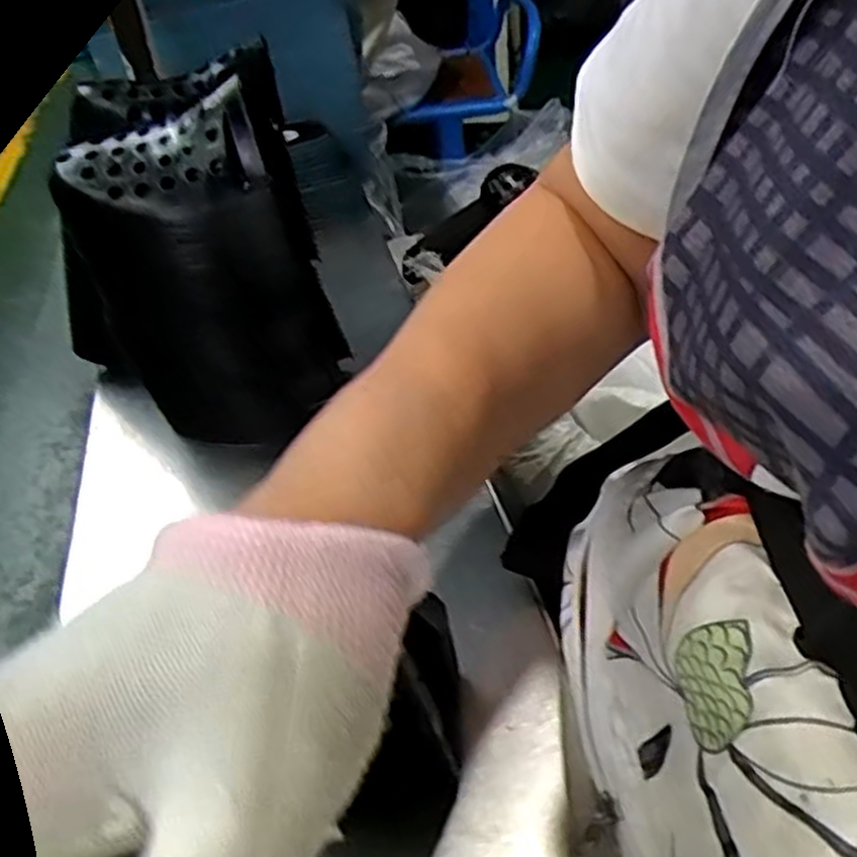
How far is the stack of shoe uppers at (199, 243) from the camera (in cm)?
46.8
